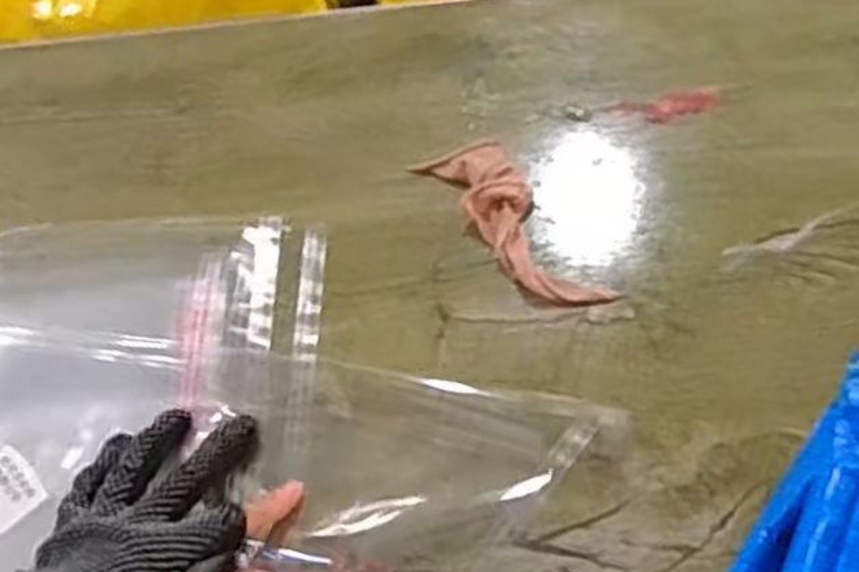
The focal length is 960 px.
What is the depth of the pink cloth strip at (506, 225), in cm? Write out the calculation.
Endpoints: (451, 153), (590, 309)
Actual size ≈ 11.9 cm
Apparent size = √((590 - 451)² + (309 - 153)²) = 209 px
Distance = focal length × actual size / apparent size = 960 × 11.9 / 209 = 54.7 cm
